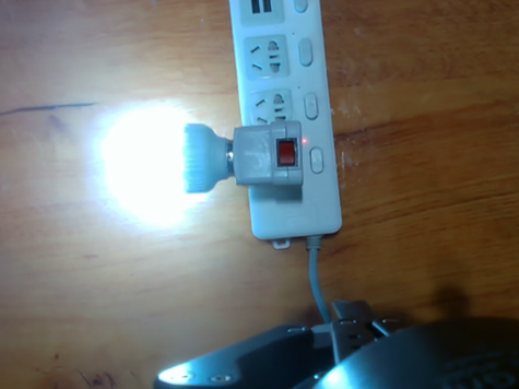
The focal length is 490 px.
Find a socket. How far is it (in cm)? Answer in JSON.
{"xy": [264, 48], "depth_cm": 38.3}
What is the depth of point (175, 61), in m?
0.418
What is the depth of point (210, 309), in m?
0.410
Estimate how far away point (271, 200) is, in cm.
37.8
